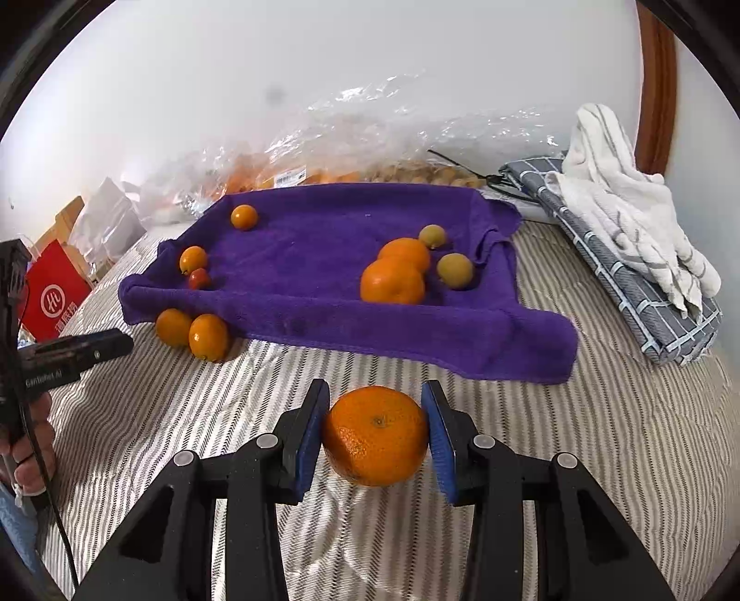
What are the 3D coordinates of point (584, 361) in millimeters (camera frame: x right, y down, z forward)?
(148, 34, 161)

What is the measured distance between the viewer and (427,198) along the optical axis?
29.6cm

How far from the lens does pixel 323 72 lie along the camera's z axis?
325 mm

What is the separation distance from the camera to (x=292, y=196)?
326mm

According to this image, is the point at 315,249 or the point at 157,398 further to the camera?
the point at 315,249

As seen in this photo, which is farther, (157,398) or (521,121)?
(521,121)

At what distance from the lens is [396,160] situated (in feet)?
1.13

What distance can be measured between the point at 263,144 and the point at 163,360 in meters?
0.41

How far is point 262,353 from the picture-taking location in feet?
0.62

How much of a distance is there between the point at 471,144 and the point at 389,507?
0.38 meters

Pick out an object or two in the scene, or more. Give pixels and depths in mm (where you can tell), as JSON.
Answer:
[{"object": "large orange", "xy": [376, 437], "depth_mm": 90}, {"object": "purple towel", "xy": [315, 259], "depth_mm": 257}, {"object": "small red fruit", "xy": [199, 279], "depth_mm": 225}, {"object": "striped bedcover", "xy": [601, 439], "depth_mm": 120}, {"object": "red bag", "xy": [53, 291]}, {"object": "white towel", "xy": [625, 222]}]

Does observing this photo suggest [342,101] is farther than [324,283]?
Yes

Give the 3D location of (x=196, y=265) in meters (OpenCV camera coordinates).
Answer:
(-0.182, -0.050, 0.248)

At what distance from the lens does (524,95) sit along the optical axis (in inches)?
11.00

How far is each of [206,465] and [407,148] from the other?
1.293ft

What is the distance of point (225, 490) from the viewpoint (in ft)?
0.21

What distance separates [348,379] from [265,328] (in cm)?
6.8

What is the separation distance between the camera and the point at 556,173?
237 millimetres
